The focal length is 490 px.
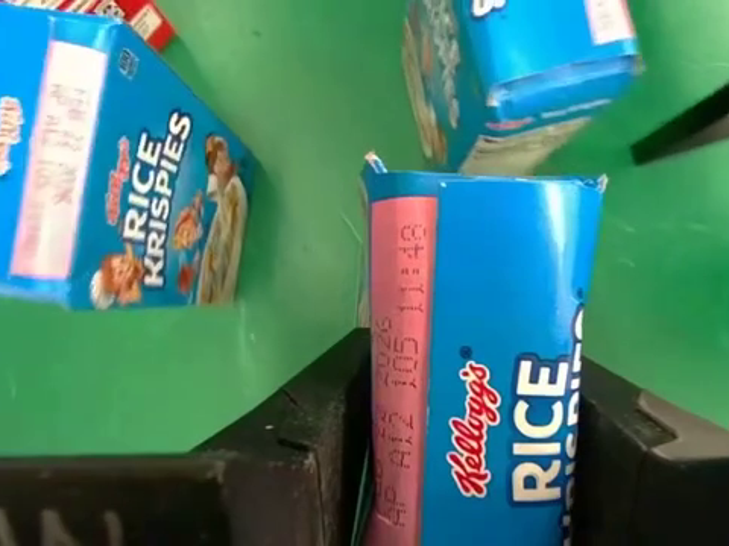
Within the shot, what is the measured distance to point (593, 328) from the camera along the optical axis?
8.92 inches

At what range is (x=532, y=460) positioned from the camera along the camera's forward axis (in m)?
0.068

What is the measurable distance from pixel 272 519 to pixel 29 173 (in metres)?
0.108

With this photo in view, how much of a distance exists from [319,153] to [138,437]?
0.157 m

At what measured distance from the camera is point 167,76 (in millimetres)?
156

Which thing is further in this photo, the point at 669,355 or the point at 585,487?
the point at 669,355

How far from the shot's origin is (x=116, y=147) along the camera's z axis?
13.2 centimetres

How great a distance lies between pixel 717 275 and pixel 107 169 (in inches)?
10.01

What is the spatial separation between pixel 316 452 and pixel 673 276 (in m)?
0.225

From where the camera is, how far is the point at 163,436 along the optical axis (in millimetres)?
237

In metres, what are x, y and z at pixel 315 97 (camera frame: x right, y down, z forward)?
(-0.023, -0.085, 0.242)

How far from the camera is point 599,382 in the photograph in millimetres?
75

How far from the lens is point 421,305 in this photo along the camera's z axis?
0.225 ft

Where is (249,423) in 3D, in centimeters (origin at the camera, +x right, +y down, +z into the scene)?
(-1.5, 2.0, 6.7)

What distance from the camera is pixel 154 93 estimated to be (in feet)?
0.488

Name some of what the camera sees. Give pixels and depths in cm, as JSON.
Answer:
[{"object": "green mat", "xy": [306, 197], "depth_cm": 23.9}]

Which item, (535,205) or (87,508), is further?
(535,205)
